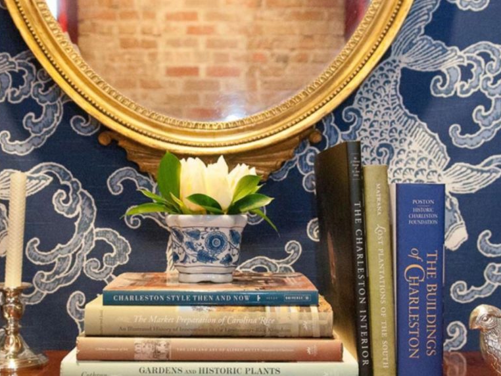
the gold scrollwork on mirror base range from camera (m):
1.29
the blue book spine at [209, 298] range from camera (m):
1.08
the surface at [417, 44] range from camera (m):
1.32
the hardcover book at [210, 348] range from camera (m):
1.06
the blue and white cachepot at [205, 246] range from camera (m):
1.13
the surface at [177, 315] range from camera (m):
1.07
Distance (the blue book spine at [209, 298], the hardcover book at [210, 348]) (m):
0.05
